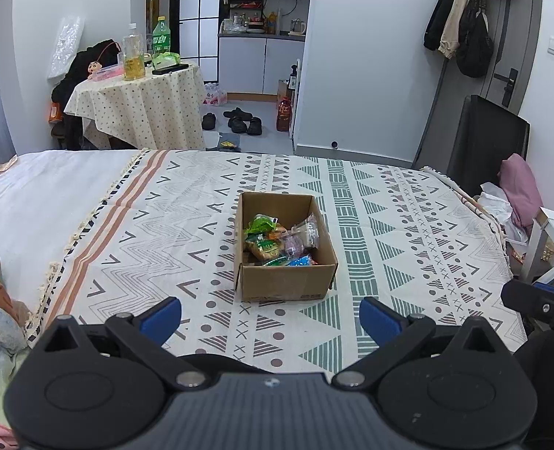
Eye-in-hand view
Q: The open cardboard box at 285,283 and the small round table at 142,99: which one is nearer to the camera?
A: The open cardboard box.
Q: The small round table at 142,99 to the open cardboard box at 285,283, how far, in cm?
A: 81.5 cm.
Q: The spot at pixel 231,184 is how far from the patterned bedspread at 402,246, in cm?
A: 47.3 cm.
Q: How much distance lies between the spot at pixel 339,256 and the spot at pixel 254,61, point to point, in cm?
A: 253.1 cm.
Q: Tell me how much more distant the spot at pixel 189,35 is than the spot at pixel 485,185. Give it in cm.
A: 177.0 cm.
